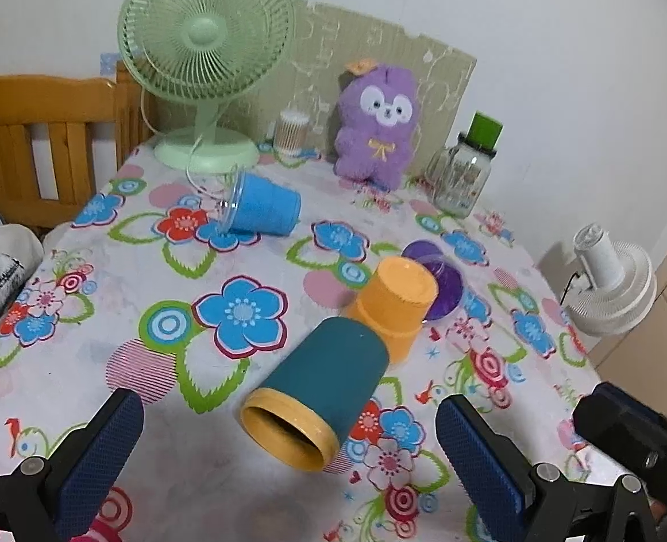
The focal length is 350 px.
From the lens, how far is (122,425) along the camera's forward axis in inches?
3.25

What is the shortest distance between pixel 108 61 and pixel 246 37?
0.341 meters

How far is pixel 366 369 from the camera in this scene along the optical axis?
9.29 inches

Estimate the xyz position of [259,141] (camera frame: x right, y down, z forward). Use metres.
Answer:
(-0.134, -0.247, 0.627)

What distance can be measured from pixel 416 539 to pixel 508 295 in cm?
36.1

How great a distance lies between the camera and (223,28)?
1.048ft

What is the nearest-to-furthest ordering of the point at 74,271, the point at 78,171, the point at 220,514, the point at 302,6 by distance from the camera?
1. the point at 220,514
2. the point at 74,271
3. the point at 302,6
4. the point at 78,171

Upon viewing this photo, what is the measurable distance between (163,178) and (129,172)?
0.056m

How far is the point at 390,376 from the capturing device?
0.978 feet

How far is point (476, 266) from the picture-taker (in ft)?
1.615

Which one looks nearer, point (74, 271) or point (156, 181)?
point (74, 271)

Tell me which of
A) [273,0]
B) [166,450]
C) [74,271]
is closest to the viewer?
[166,450]

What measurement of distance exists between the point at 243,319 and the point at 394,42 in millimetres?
542

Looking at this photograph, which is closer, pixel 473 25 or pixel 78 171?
pixel 473 25

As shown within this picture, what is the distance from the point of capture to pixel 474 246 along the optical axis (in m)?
0.544

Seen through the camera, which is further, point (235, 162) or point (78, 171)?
point (78, 171)

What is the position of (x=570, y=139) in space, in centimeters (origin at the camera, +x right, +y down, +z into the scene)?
(57.4, -31.5, 66.0)

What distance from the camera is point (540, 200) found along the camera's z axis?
0.762 meters

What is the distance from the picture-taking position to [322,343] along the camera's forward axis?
0.237 metres

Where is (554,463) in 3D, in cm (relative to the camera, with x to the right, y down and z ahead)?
(23.1, 18.5, 26.5)

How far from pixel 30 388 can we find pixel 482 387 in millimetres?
399

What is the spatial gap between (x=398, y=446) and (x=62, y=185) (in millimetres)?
772

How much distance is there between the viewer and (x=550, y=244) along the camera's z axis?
0.856m
